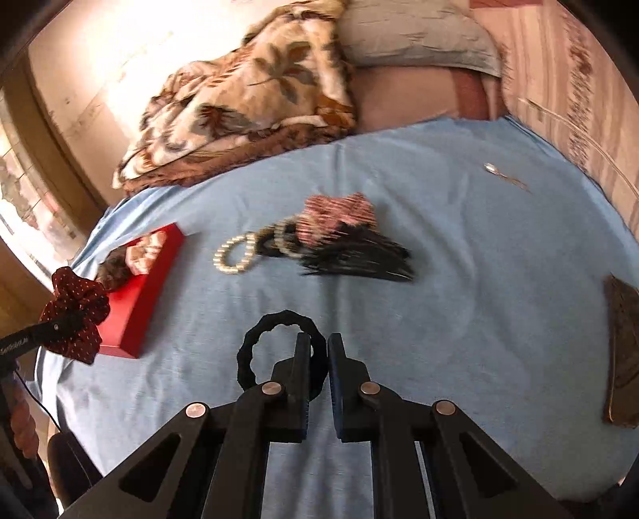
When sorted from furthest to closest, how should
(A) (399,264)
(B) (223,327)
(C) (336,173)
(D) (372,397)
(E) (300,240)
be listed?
(C) (336,173) → (E) (300,240) → (B) (223,327) → (A) (399,264) → (D) (372,397)

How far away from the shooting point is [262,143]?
487 millimetres

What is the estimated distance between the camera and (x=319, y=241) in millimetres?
240

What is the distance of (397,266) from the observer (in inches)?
8.23

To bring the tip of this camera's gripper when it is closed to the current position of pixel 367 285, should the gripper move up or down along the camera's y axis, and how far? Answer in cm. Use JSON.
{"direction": "up", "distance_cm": 2.8}

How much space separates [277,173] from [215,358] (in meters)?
0.352

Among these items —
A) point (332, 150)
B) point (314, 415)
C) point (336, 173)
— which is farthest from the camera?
point (332, 150)

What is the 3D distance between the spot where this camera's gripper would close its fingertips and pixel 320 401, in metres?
0.072

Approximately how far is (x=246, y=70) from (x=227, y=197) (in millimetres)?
287

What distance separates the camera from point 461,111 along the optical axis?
1.310 feet

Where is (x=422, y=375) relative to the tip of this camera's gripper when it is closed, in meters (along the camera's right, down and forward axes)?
(0.079, 0.037, 0.031)

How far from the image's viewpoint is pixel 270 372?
0.198 meters

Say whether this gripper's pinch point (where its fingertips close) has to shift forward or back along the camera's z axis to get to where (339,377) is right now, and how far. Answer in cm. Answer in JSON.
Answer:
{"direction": "back", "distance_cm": 4.9}

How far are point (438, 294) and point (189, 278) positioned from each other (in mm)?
308

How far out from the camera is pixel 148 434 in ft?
0.572

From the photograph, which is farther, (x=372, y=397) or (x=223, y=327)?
(x=223, y=327)

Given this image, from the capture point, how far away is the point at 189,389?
20.4cm

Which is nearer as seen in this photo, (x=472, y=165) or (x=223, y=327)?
(x=223, y=327)

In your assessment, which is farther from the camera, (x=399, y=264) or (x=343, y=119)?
(x=343, y=119)

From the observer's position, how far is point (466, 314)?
17.6 cm

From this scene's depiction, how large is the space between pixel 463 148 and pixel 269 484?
1.682 ft

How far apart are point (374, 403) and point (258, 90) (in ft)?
1.782

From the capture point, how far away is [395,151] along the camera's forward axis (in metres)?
0.369

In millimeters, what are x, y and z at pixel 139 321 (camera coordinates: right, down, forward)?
(-234, 60, 263)

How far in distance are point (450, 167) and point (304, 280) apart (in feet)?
0.895

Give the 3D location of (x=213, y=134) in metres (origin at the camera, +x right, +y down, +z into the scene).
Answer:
(-0.228, -0.318, 0.450)

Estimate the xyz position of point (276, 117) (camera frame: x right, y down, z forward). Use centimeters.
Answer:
(-8.2, -34.3, 44.8)
